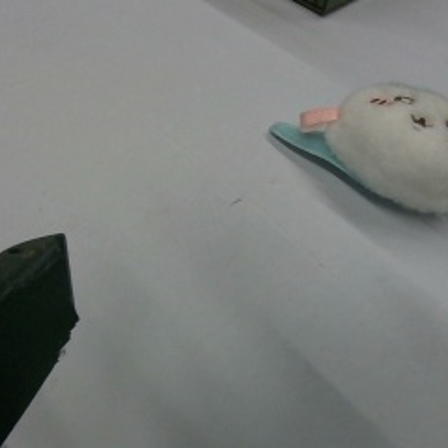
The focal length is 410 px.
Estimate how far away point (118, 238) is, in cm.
15.1
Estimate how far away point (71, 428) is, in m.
0.115
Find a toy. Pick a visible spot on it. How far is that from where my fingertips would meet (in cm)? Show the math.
Where the fingertips would meet: pixel (266, 247), depth ≈ 11.2 cm
Toy: pixel (409, 144), depth ≈ 14.3 cm
Forward = object depth − fingertip depth = 14.3 − 11.2 = 3.1 cm
Right of the fingertips ≈ 5.3 cm
Down from the fingertips ≈ -3.4 cm
Distance = √(forward² + right² + down²) = √(3.1² + 5.3² + (-3.4)²) = 7.0 cm
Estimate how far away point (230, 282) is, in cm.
14.4
